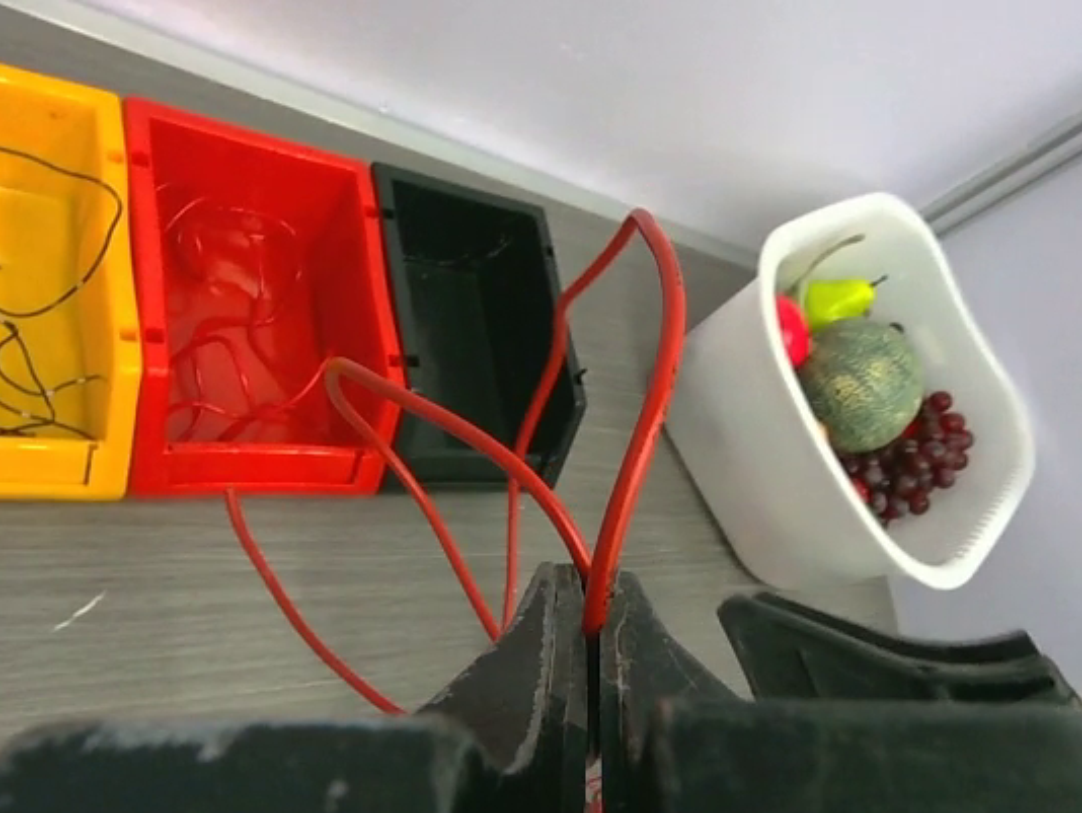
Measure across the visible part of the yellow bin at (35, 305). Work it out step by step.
Real span ≈ 18.3 cm
Opposite edges: (49, 78), (49, 499)
Apparent span = 499 - 78 = 421 px
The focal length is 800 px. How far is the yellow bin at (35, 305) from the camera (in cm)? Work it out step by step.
Distance from the camera = focal length · real span / apparent span = 800 · 18.3 / 421 = 34.8 cm
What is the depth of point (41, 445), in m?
0.33
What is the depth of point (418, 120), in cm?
58.4
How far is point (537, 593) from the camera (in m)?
0.13
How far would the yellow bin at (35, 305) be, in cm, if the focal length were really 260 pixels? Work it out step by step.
Distance from the camera = focal length · real span / apparent span = 260 · 18.3 / 421 = 11.3 cm
